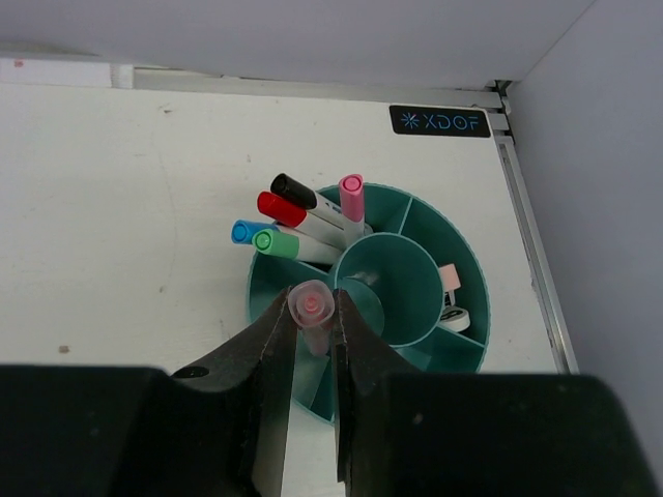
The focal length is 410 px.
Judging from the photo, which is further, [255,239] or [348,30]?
[348,30]

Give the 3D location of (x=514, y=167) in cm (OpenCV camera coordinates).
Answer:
(20.1, -9.6, 44.6)

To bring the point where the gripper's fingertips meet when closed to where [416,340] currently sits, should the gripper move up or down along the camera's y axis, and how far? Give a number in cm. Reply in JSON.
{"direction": "down", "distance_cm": 2.8}

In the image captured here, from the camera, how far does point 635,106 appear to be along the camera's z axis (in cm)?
34.1

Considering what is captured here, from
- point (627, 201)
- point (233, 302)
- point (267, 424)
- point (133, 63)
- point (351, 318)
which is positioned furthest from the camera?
point (133, 63)

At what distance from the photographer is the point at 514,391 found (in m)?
0.033

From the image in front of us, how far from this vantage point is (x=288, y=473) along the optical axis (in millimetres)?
283

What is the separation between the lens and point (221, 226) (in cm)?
32.8

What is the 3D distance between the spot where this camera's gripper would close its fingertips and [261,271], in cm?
9.3

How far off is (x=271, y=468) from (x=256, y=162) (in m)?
0.301

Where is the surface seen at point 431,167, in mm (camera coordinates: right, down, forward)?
(97, -85, 395)

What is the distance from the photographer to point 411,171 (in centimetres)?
38.8

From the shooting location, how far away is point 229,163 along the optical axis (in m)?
0.347

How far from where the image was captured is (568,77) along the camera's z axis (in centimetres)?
40.3

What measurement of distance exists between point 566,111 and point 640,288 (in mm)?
188

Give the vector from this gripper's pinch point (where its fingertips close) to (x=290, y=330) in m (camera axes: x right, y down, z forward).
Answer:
(-0.006, 0.005, -0.033)

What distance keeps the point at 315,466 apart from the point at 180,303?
6.04 inches

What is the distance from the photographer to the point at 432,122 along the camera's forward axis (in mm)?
413

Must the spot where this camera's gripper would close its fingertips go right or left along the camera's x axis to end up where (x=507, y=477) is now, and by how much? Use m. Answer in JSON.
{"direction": "right", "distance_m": 0.019}

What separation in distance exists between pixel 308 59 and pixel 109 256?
0.259 meters

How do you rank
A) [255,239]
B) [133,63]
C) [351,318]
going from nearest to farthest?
1. [351,318]
2. [255,239]
3. [133,63]

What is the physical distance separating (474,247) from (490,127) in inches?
5.67

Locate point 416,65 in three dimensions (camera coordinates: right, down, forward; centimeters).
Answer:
(8.9, -19.7, 42.1)

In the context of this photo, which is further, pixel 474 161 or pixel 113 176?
pixel 474 161

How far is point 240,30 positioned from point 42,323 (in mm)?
285

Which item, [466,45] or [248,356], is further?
[466,45]

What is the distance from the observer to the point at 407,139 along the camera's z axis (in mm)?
400
